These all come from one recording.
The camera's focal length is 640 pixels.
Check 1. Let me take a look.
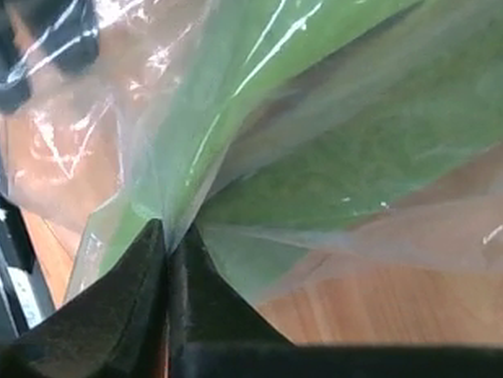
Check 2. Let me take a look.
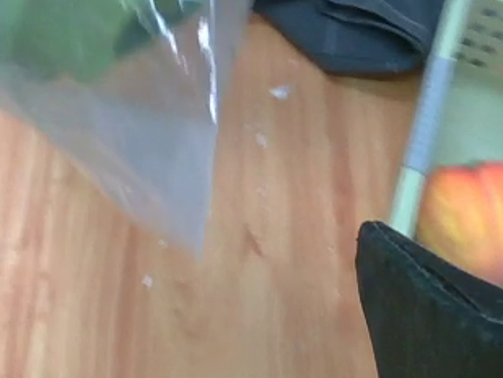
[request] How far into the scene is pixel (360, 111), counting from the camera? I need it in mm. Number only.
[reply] 464
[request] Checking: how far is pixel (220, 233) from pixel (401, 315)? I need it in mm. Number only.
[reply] 296
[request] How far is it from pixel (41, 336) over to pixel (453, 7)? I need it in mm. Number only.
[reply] 325
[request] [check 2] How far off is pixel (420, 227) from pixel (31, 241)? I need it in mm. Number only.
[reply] 239
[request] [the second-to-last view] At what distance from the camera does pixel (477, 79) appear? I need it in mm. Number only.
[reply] 151
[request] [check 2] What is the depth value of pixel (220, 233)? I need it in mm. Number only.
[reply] 413
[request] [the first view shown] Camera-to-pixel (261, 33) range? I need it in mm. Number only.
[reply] 140
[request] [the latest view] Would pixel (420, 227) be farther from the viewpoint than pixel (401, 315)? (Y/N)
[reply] Y
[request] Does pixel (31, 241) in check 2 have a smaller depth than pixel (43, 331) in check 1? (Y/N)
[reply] N
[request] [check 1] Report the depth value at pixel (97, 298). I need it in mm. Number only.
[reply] 96
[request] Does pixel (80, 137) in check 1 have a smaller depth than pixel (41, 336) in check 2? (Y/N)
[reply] Y
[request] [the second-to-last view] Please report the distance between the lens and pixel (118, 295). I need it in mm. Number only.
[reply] 97
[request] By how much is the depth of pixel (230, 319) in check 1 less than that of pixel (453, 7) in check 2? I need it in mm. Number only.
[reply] 315
